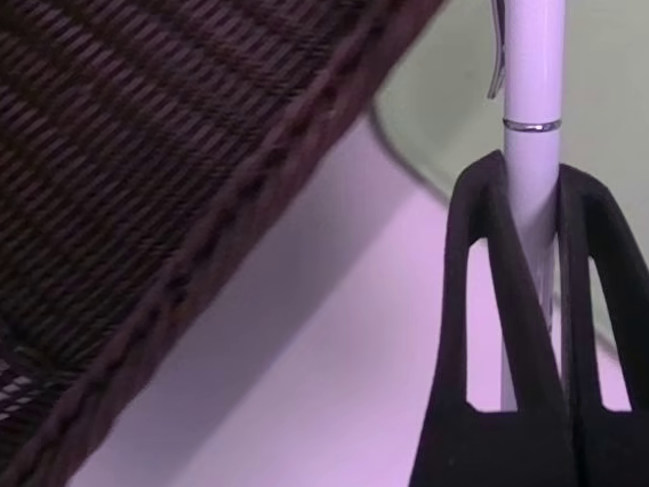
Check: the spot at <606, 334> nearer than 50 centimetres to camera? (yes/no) yes
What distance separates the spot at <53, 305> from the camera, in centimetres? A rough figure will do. 34 centimetres
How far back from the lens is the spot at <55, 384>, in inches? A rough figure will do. 13 inches
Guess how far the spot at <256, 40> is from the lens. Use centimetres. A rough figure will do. 30 centimetres
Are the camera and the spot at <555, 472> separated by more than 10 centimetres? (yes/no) no
